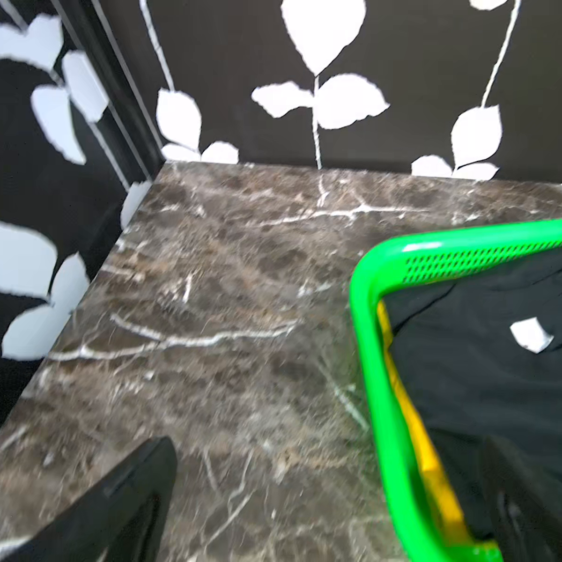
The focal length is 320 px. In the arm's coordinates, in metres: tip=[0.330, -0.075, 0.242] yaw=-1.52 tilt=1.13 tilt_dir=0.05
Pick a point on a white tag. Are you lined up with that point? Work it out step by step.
White tag: at (531, 336)
Spot straight below the gripper: (324, 507)
Gap right in the image: about 0.202 m
Gap up in the image: about 0.125 m
Image right, in the arm's axes = (cos(yaw), sin(yaw)) = (cos(-1.52), sin(-1.52)) = (0.051, -0.999)
Image up, in the arm's axes = (-sin(yaw), cos(yaw)) = (0.999, 0.051)
Move = gap right * image right + gap up * image up = 0.202 * (0.051, -0.999) + 0.125 * (0.999, 0.051) = (0.135, -0.195) m
New position = tip + move = (0.330, -0.075) + (0.135, -0.195) = (0.465, -0.270) m
Length of the move = sqrt(0.135^2 + (-0.195)^2) = 0.237 m
Lined up (within 0.02 m)? 0.237 >= 0.02, so no
